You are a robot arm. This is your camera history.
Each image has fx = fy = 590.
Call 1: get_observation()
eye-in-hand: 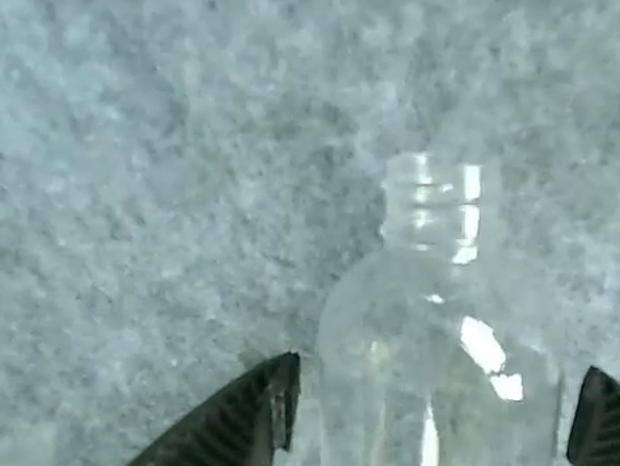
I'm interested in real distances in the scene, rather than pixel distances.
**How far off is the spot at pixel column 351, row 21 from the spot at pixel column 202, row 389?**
7.8 cm

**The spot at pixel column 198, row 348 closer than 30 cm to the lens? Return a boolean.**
true

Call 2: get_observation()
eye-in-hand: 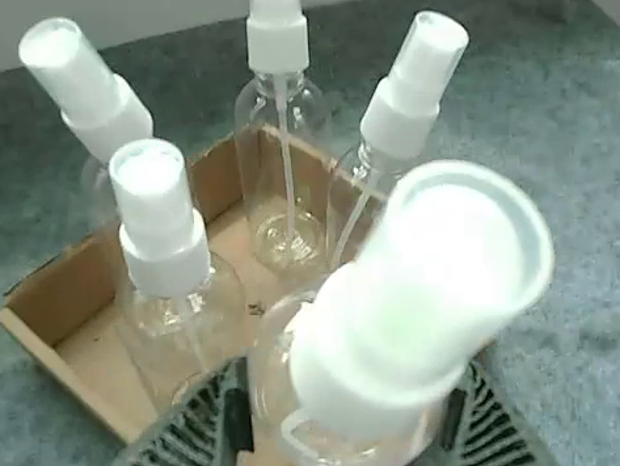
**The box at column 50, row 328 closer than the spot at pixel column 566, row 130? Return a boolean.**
true

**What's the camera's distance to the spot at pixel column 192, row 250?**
16.2 cm

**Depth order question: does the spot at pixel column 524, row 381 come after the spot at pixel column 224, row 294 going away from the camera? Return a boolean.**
true

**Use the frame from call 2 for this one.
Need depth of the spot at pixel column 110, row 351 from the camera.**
27.3 cm

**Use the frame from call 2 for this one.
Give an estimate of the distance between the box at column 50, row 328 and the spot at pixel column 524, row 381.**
21.3 cm

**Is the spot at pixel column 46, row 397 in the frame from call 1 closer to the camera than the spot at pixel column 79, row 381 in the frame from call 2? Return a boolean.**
true

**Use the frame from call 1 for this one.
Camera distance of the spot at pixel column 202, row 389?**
12.4 cm

